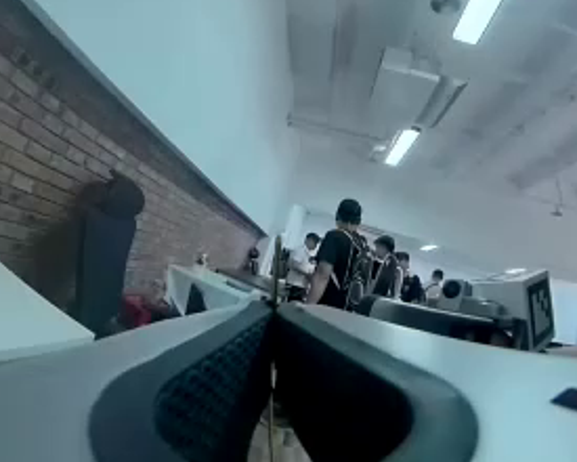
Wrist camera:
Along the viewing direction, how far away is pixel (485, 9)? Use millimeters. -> Approximately 1793 millimeters
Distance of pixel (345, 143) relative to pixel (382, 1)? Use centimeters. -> Approximately 263 centimeters
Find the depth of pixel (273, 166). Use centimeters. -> Approximately 385 centimeters
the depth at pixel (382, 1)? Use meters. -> Approximately 2.17 meters
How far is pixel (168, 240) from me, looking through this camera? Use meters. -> Approximately 2.17 meters
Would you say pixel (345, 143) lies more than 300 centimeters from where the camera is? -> Yes
